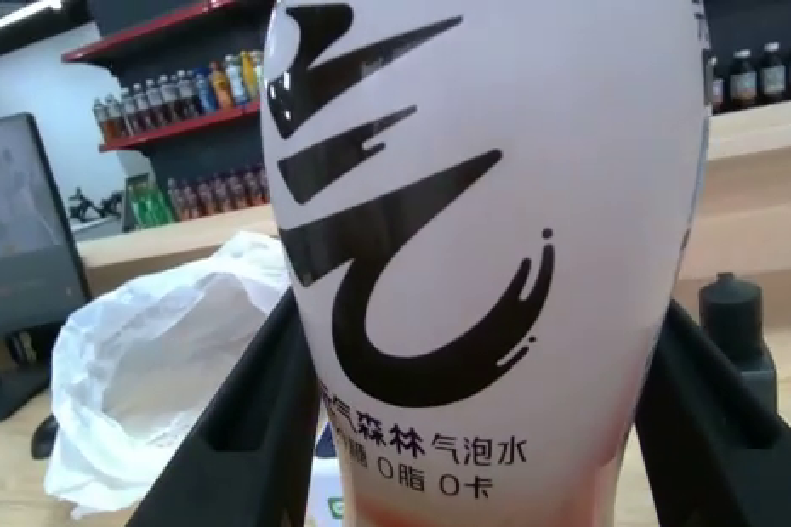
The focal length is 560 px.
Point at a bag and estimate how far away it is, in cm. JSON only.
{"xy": [152, 342], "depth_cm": 69.2}
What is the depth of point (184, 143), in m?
2.33
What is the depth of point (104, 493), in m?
0.49
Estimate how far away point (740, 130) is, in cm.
52.2
